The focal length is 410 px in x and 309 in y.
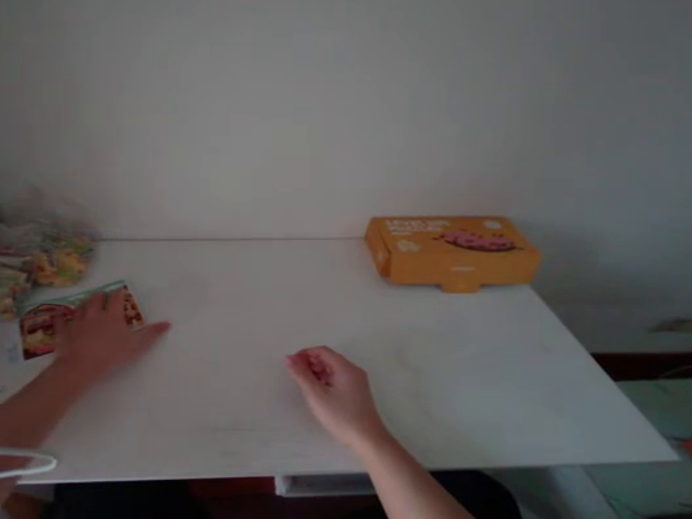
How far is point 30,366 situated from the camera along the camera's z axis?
0.41 m

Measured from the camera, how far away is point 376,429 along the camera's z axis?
1.330 ft

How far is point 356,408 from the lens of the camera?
41.1 centimetres

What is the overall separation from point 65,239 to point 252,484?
0.89 meters

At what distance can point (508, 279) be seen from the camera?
0.70 metres

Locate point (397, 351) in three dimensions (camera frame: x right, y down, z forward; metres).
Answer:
(0.062, 0.160, 0.562)

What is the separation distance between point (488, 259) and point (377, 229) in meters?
0.17

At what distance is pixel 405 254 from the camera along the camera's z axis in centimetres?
64.7

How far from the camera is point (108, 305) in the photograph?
46.5 centimetres

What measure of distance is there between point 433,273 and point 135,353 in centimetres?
44.8

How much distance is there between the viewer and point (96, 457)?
326 millimetres

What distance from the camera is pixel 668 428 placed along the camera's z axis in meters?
0.87

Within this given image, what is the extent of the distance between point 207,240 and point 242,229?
73mm

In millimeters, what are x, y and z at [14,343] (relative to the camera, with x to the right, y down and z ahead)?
(-421, 145, 435)

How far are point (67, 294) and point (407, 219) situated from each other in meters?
0.56

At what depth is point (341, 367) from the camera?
445 millimetres

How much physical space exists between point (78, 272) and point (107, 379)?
25.7cm

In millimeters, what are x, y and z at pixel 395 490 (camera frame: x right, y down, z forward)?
(40, 268, 374)
